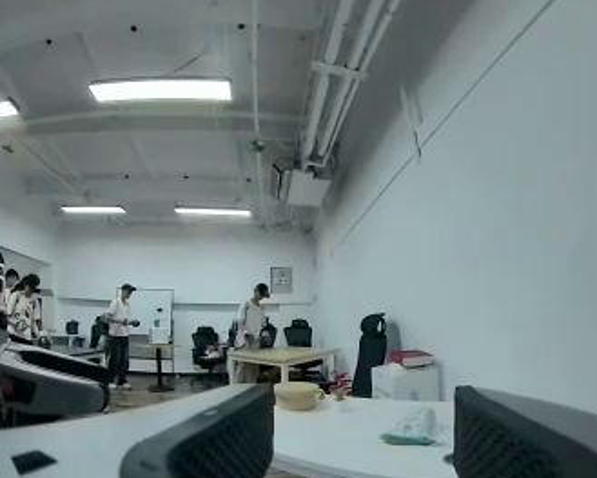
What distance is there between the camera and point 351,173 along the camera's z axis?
323.4 cm

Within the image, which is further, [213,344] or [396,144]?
[213,344]

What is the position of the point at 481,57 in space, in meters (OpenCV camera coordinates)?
(0.812, -0.880, 0.978)

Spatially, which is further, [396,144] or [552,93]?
[396,144]

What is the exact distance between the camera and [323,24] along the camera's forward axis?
6.124 ft

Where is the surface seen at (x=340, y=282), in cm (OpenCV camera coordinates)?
(55.1, 58.8, 363.9)

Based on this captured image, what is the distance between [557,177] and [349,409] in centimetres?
118.1

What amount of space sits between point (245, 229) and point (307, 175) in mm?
2984

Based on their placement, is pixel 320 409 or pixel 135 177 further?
pixel 135 177

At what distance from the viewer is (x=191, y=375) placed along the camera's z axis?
5.211 metres

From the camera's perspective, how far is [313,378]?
448.5 cm

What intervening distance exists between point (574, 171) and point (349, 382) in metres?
2.572

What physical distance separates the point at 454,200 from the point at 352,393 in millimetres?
1658

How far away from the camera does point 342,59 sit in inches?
68.77

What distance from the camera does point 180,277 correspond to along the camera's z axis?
18.576ft

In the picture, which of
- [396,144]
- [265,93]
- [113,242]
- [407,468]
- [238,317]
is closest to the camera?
[407,468]

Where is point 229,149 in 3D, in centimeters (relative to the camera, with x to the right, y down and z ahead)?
(-102.7, -129.2, 400.6)

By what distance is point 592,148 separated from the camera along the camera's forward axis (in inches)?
19.81

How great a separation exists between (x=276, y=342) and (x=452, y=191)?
16.418ft

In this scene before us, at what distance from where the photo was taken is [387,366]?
4.653 feet

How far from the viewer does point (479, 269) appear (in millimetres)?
1023

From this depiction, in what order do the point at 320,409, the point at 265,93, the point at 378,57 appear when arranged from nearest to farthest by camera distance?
the point at 320,409, the point at 378,57, the point at 265,93

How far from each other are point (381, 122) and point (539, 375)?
2.238 meters
